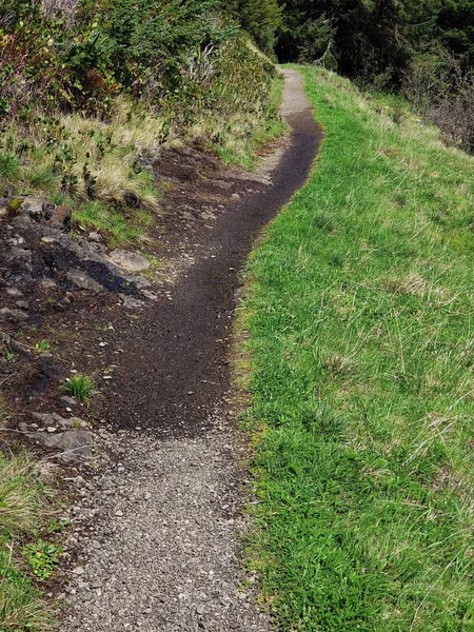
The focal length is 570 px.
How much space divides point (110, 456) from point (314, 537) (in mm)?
1480

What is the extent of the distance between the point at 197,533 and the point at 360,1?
36.1m

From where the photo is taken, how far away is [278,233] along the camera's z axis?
8.23 meters

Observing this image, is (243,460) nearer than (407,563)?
No

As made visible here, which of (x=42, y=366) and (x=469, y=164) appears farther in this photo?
(x=469, y=164)

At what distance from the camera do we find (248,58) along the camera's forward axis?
788 inches

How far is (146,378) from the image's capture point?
4820mm

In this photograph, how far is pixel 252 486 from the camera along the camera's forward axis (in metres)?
3.71

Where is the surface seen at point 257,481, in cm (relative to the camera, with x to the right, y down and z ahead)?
(13, 108, 374)

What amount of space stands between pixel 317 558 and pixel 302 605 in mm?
281

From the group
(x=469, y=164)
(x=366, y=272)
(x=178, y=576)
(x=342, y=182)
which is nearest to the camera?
(x=178, y=576)

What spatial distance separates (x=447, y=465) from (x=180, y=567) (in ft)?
6.75

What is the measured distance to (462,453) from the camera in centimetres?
421

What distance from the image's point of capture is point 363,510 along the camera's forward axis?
3518 millimetres

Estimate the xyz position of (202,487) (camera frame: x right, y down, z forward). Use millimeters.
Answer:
(-220, 1100, 3678)

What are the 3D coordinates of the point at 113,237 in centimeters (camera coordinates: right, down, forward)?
(-151, -96, 699)

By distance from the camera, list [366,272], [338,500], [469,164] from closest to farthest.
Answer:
1. [338,500]
2. [366,272]
3. [469,164]

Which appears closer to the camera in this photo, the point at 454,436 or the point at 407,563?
the point at 407,563

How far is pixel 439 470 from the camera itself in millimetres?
3969

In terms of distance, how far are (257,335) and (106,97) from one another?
5.44 meters

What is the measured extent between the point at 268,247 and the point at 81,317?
307 centimetres

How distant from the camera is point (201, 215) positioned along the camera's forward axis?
8758 mm

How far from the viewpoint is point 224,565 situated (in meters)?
3.13
